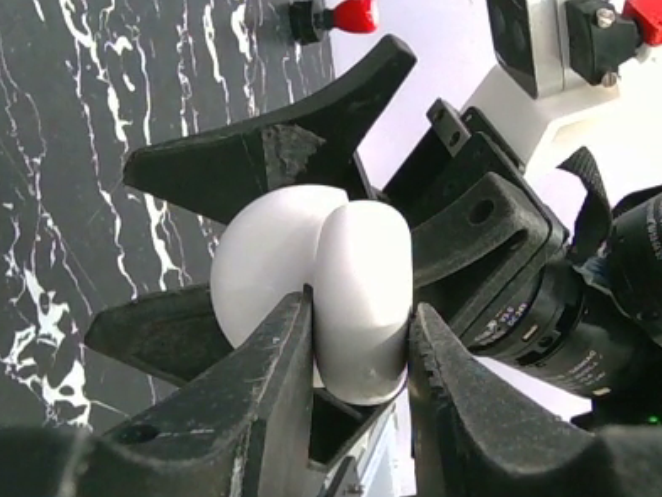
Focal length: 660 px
> I want the one farther from the camera, pixel (610,78) or pixel (34,95).
1. pixel (34,95)
2. pixel (610,78)
1
> Tell which is farther away: pixel (347,154) or pixel (164,278).
1. pixel (164,278)
2. pixel (347,154)
1
> Next, the distance between pixel (34,95) and pixel (164,278).
1. 13 cm
2. 20 cm
1
